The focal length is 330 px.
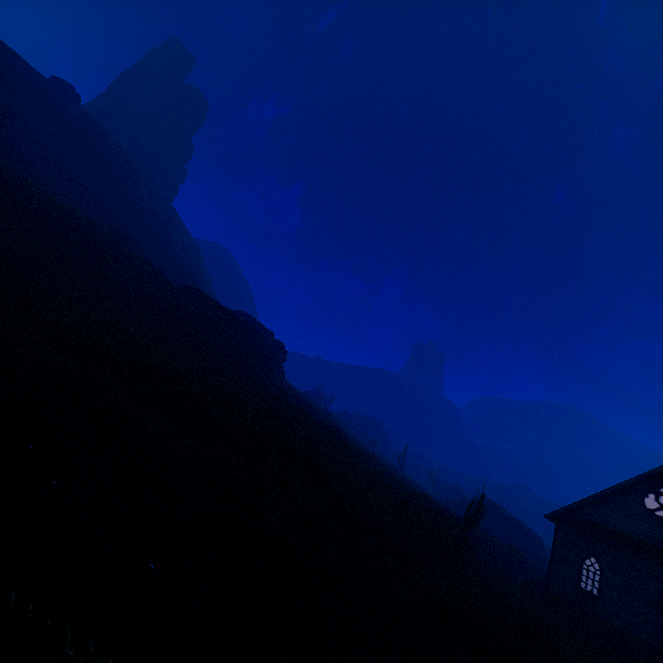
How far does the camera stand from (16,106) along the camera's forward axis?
34.0m

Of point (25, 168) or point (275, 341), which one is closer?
point (25, 168)

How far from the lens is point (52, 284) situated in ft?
63.6

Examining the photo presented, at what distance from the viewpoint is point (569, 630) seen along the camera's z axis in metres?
17.0

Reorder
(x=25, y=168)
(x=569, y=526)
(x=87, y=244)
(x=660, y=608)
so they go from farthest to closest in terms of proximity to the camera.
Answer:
(x=25, y=168) → (x=87, y=244) → (x=569, y=526) → (x=660, y=608)

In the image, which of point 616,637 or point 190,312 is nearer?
point 616,637

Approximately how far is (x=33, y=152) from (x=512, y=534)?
7167 centimetres

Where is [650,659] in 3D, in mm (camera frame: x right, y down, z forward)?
(16051, 16520, 16703)

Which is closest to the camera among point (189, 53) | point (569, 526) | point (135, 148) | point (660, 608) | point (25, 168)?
point (660, 608)

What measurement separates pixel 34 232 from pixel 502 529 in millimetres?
58924

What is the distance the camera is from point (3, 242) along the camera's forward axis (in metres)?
18.2

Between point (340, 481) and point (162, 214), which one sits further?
point (162, 214)

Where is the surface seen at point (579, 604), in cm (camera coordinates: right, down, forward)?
(1430, 1574, 1911)

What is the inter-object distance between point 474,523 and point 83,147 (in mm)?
57022

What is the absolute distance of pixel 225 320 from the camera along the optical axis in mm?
34656

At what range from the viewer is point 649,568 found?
18.1m

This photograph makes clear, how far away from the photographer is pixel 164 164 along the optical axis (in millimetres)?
60844

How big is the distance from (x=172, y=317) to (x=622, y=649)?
3392 centimetres

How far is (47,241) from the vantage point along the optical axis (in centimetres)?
2128

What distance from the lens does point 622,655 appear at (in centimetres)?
1662

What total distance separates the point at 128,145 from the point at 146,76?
537 inches

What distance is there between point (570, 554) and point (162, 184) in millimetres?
73923

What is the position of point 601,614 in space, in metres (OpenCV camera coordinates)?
(14.96, 15.70, 18.38)
